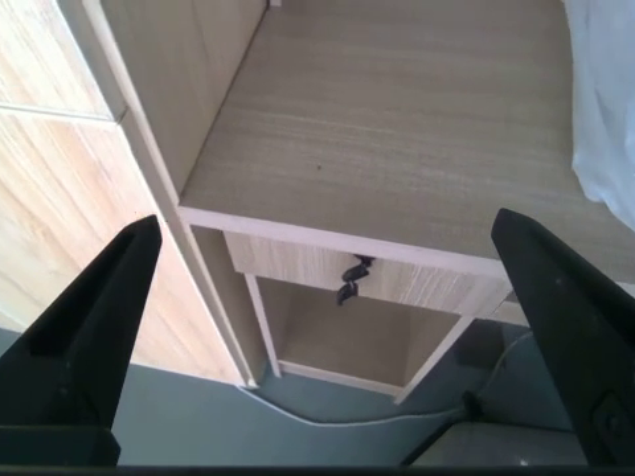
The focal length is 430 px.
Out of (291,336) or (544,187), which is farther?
(291,336)

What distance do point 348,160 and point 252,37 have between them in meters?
0.218

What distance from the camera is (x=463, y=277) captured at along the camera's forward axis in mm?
417

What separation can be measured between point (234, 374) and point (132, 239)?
77.7 cm

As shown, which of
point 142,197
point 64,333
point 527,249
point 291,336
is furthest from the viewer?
point 291,336

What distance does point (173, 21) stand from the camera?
31.7 centimetres

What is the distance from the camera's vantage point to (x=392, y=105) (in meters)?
0.456

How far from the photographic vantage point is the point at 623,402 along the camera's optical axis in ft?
0.270

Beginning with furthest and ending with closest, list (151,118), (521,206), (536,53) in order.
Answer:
(536,53) → (521,206) → (151,118)

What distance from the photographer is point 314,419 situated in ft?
3.115

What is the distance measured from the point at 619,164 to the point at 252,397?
844 millimetres

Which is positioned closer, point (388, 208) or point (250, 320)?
point (388, 208)

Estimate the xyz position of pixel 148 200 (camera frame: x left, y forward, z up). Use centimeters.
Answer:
(14.3, 35.3, 3.2)

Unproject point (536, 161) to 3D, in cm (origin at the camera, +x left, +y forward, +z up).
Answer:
(-20.5, 42.0, 7.1)

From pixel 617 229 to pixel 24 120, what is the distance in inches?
18.82

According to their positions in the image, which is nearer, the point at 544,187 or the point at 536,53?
the point at 544,187

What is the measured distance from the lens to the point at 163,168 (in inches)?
13.51

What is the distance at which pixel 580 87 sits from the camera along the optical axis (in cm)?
42.6

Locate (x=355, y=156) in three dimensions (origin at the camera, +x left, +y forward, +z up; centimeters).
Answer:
(-3.5, 41.6, 7.7)

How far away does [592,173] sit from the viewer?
382mm

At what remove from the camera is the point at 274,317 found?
0.748 m

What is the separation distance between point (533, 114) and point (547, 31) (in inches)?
6.08

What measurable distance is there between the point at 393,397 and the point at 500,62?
2.382 ft
